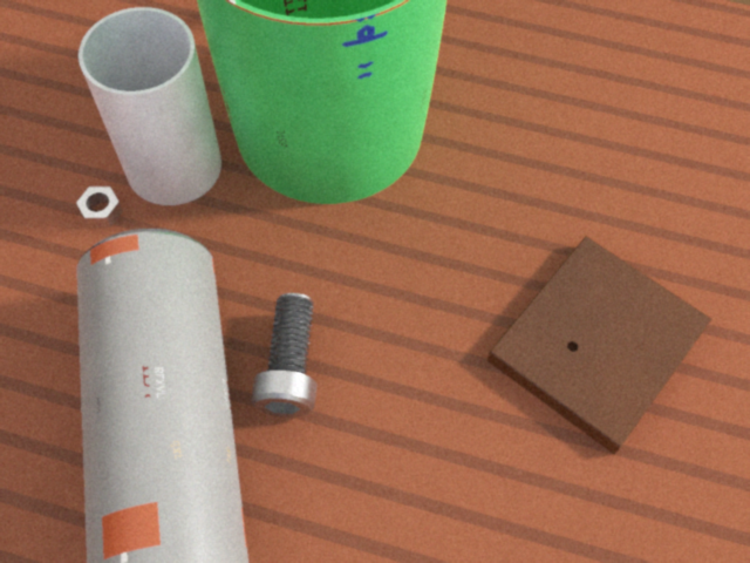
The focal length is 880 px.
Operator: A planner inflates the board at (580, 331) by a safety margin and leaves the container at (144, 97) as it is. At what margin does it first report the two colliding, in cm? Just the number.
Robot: 14.8
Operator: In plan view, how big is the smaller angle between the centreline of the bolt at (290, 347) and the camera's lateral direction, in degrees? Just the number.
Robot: 86
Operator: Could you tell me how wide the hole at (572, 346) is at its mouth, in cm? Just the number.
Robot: 0.5
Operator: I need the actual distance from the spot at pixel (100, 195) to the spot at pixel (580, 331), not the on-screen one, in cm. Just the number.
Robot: 21.8
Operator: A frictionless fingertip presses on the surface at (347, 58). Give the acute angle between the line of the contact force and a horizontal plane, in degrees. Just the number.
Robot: 1
